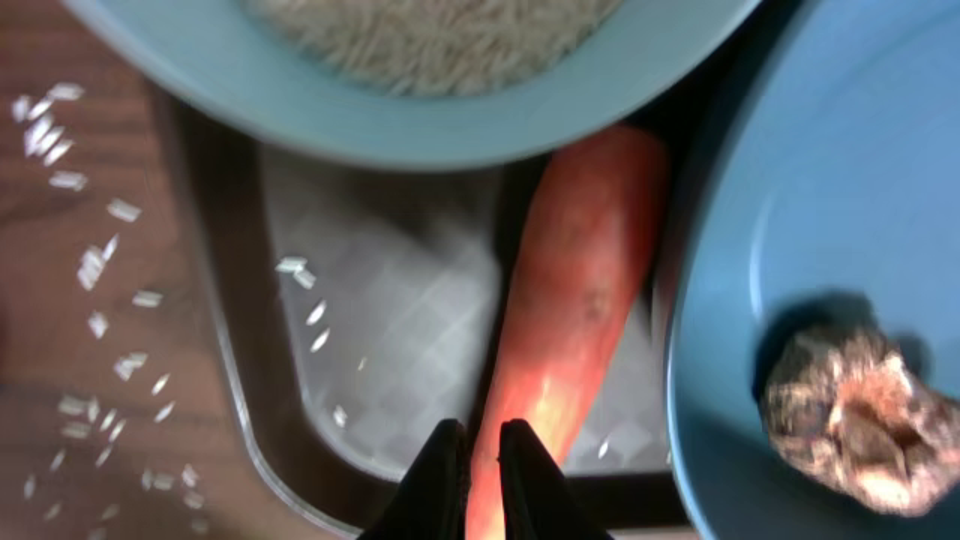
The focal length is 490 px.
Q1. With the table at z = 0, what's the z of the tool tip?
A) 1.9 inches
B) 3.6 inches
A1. A)

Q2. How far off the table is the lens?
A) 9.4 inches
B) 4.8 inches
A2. B)

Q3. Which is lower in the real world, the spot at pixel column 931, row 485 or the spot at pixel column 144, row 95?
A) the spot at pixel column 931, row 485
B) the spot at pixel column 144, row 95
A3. B)

